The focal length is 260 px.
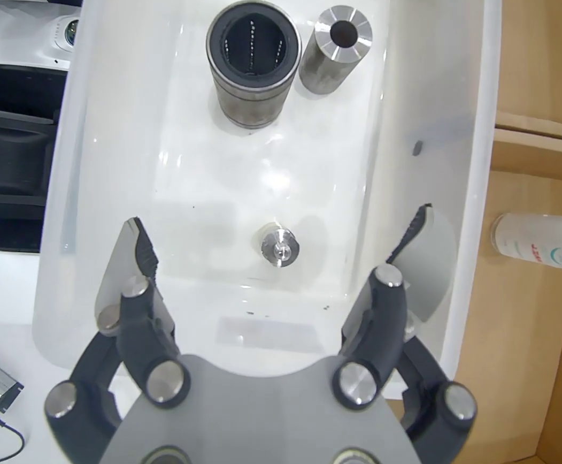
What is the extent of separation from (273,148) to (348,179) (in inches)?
2.62

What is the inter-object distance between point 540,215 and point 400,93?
150 millimetres

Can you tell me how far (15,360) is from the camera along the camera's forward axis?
2.253ft

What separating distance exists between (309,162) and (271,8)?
10.7cm

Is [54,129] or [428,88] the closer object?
[428,88]

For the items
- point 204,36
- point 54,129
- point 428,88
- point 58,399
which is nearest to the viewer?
point 58,399

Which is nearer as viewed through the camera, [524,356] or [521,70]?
[521,70]

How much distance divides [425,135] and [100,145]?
0.183 metres

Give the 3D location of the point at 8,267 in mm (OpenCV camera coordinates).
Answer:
(-453, 62, 396)

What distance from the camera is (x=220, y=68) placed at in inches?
4.80

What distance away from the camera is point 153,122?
0.180 m

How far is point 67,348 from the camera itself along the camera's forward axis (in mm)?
108

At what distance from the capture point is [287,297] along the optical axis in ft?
0.707

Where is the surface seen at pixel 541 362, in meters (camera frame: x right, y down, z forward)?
(0.269, 0.136, 0.257)

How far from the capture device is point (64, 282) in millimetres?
107

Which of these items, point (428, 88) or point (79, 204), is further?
point (428, 88)

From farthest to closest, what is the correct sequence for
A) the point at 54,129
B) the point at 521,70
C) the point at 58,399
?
the point at 54,129, the point at 521,70, the point at 58,399

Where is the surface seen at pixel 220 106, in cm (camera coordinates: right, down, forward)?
(-4.5, -9.2, 17.8)

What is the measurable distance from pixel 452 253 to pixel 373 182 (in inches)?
5.08

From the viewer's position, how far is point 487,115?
0.382 feet

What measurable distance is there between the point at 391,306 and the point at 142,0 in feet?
0.686

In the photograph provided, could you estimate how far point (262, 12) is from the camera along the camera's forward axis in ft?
0.396

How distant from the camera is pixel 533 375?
25.7 cm
